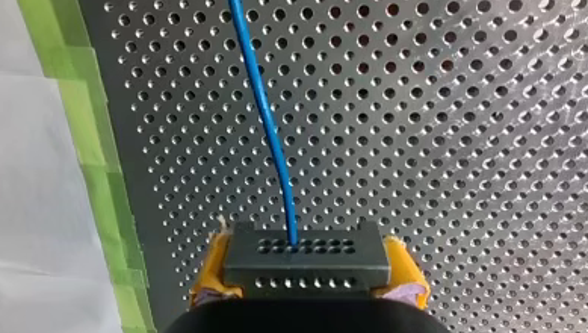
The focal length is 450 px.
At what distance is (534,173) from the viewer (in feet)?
1.199

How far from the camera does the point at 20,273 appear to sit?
1.752 feet

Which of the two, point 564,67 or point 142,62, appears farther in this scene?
point 142,62

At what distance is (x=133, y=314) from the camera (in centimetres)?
52.4

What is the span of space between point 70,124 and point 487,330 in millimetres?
447

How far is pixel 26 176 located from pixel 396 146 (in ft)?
1.174

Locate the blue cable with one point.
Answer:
(269,123)

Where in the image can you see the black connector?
(306, 256)

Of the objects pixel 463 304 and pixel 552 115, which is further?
pixel 463 304

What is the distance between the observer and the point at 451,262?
421 mm

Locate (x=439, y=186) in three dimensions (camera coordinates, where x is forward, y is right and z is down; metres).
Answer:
(0.384, 0.123, 0.017)

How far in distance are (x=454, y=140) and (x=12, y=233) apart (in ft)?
1.535

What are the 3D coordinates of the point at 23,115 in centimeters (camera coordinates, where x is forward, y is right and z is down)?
(41.5, -24.2, -4.5)

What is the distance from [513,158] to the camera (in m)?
0.362

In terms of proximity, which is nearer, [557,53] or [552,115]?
[557,53]

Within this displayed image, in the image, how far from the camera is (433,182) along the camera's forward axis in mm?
386

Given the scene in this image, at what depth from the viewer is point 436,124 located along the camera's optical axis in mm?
358

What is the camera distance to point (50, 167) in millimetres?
440

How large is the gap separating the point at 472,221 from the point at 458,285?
76 millimetres
